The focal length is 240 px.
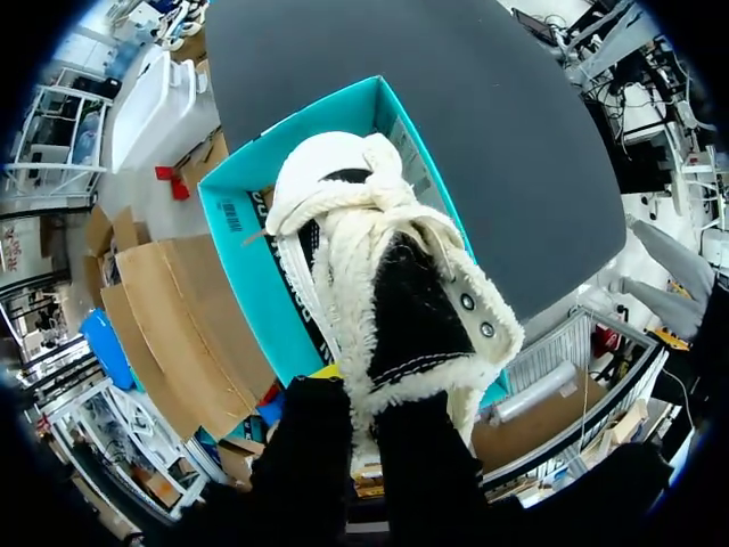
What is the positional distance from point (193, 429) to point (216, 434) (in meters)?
0.17

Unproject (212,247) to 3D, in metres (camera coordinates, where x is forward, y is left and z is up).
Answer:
(0.593, 0.445, 0.058)

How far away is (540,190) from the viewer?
301 mm

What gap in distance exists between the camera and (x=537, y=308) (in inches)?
12.97

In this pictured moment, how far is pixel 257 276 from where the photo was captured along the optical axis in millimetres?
254

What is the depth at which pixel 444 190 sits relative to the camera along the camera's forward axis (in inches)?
7.19

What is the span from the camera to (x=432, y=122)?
303mm

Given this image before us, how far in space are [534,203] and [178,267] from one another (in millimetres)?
743

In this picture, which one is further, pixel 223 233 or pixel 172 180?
pixel 172 180

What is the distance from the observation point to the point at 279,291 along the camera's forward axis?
0.28 meters

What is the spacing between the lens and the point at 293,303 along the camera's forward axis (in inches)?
11.74

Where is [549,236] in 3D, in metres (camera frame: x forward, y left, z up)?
(0.310, -0.300, 0.052)

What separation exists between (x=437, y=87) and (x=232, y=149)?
0.36m

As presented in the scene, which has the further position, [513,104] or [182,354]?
[182,354]

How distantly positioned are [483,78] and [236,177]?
41.3 centimetres

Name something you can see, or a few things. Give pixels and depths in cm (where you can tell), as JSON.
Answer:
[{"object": "shoe", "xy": [387, 262]}, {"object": "open teal box", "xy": [245, 218], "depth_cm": 26.5}]

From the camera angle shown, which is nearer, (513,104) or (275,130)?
(275,130)

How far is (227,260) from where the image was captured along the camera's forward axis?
0.22 meters
